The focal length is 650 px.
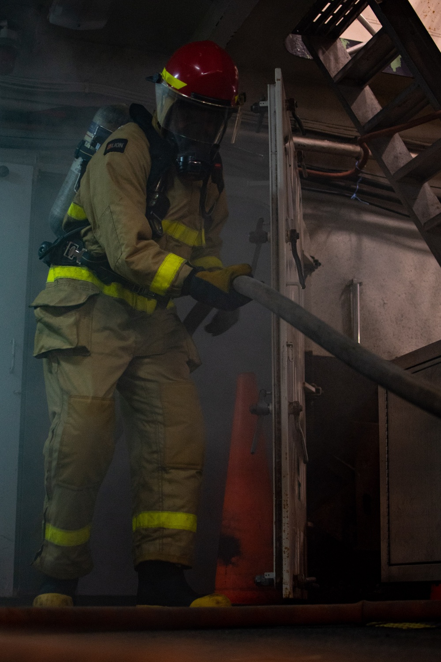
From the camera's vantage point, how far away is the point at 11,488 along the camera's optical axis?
3170 millimetres

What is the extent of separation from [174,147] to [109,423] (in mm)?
1135

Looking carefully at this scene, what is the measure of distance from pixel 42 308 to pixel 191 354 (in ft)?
2.11

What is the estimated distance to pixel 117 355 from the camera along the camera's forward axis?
2518 mm

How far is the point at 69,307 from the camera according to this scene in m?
2.46

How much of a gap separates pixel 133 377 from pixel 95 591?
1.38 m

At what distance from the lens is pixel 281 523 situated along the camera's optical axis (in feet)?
7.39

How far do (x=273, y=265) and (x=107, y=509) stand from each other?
174 centimetres

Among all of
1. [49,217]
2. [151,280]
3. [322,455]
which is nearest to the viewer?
[151,280]

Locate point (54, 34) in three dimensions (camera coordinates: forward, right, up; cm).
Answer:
(362, -93, 165)

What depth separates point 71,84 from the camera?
3518 millimetres

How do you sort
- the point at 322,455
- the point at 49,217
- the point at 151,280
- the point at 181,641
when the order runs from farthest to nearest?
the point at 322,455, the point at 49,217, the point at 151,280, the point at 181,641

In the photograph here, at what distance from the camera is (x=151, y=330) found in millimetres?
2637

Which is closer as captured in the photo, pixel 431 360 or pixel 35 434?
pixel 431 360

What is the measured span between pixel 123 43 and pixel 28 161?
2.92 feet

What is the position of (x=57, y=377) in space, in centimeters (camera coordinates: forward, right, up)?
(245, -62, -17)

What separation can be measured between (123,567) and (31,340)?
1.28 m

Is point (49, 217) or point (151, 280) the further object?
point (49, 217)

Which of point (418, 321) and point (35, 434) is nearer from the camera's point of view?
point (35, 434)

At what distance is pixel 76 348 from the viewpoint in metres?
2.43

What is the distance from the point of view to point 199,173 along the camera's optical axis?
2.57 meters

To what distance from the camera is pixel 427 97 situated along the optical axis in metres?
3.00

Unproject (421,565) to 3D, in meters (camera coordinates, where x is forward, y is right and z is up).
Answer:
(2.48, 0.77, -0.90)
